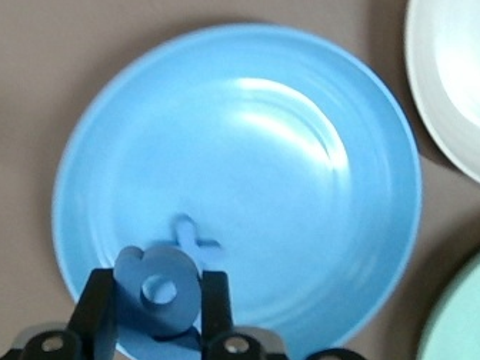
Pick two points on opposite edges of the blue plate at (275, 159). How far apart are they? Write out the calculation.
Actual size ~ 19.4 cm
Edges: (73, 131), (418, 230)
Size in the image = sqrt((418 - 73)**2 + (230 - 131)**2) = 359 px
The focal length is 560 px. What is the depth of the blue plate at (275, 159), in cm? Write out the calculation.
Distance from the camera = focal length * actual size / size in the image = 560 * 19.4 / 359 = 30.3 cm
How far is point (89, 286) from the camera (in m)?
0.150
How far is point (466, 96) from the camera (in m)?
0.321
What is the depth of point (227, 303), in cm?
14.0
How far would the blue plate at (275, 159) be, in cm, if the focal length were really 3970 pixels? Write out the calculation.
Distance from the camera = focal length * actual size / size in the image = 3970 * 19.4 / 359 = 214.5 cm
